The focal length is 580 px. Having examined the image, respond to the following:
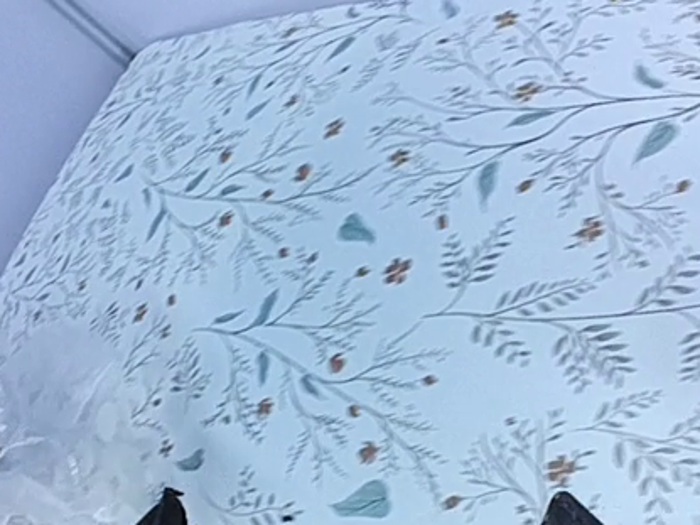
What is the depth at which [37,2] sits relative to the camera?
2.296ft

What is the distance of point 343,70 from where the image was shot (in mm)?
440

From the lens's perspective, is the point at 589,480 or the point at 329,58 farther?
the point at 329,58

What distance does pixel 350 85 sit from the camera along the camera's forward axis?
1.391ft

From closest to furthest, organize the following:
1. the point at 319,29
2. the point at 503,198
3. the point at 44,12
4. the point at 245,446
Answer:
1. the point at 503,198
2. the point at 245,446
3. the point at 319,29
4. the point at 44,12

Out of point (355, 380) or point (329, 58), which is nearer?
point (355, 380)

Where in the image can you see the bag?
[32,498]

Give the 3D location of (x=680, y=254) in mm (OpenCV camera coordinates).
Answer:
(148, -2, 228)

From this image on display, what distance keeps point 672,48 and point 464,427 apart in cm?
23.6

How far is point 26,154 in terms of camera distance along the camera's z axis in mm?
738

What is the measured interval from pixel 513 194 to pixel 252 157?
0.233m

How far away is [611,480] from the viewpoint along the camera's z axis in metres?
0.204

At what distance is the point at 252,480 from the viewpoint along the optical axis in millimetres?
306

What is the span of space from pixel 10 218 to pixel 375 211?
642mm

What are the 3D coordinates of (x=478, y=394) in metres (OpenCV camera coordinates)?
(0.059, 0.061, 0.257)

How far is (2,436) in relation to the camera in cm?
50.1

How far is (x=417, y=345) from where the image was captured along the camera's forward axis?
0.945 ft

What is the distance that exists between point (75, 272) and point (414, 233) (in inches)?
15.53
